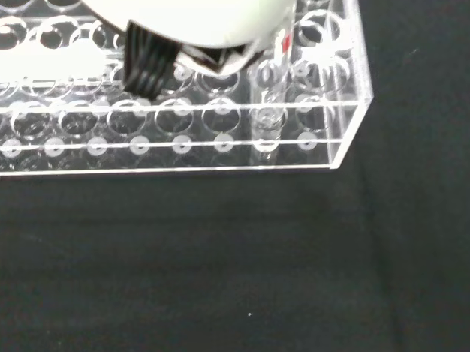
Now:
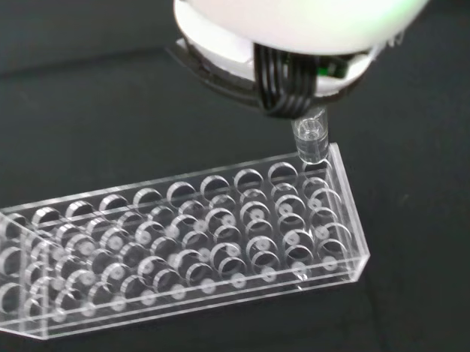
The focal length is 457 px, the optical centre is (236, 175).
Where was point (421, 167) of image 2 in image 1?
[435, 23]
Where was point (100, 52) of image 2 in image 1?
out of view
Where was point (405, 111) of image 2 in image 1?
out of view
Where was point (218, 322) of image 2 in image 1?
[160, 181]
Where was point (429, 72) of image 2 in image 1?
out of view
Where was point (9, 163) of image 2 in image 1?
out of view
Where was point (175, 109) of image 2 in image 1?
out of view
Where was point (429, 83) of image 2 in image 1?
out of view
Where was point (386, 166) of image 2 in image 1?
[392, 19]
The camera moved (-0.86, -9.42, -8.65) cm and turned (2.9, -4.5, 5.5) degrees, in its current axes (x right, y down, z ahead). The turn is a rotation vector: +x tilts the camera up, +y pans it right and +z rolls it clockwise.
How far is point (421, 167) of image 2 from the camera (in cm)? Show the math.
In image 1: (435, 23)
Lens distortion: small
With the camera's turn undone = (435, 23) rotated by (-2.9, 4.5, -5.5) degrees = (460, 23)
Shift in y = 23 - 167 = -144 px
Pixels from centre = 23 - 175 = -152 px
Depth = (focal length * move down - pixels from centre * move ahead) / shift = (457 * (-9.42) - (-152) * (-8.65)) / (-144) = (-4304.94 - 1314.8) / (-144) = -5619.74 / (-144) = 39.0 cm
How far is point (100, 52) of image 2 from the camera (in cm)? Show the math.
In image 1: out of view, so can't triangulate
Depth: about 48.8 cm
